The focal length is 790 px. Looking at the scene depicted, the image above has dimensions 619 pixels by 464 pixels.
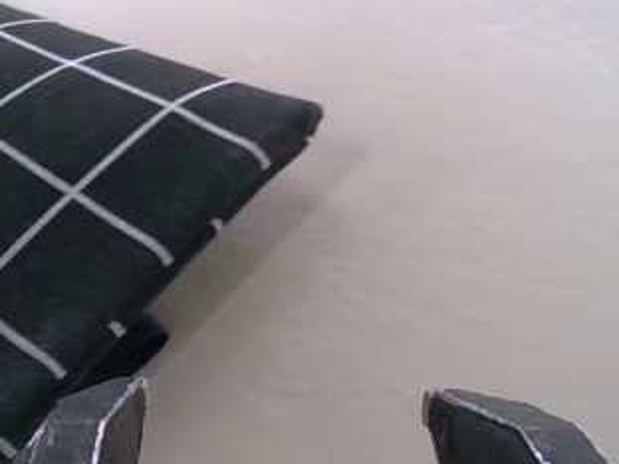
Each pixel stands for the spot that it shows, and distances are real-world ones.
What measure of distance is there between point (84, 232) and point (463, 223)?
0.09 metres

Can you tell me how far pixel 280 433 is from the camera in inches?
6.26

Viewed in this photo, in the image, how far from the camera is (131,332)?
183 millimetres

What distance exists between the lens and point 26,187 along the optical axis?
0.18m

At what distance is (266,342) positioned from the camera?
0.579 ft

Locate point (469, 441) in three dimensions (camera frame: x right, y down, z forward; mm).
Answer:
(17, 23, 86)

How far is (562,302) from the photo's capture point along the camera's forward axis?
0.563 ft

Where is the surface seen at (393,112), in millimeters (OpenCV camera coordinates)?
(22, -31, 216)

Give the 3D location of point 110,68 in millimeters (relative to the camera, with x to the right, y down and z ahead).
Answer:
(-53, -43, 210)

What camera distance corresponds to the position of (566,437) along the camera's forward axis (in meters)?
0.08

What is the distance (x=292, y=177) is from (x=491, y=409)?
0.13 metres

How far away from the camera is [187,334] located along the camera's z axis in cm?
18.2

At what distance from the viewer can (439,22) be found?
23.6 cm

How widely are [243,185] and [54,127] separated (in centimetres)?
5.4

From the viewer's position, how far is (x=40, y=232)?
0.571 ft

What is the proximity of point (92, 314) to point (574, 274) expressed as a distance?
0.10 meters

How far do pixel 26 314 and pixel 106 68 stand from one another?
78 mm

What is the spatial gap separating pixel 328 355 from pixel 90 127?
8.2 centimetres
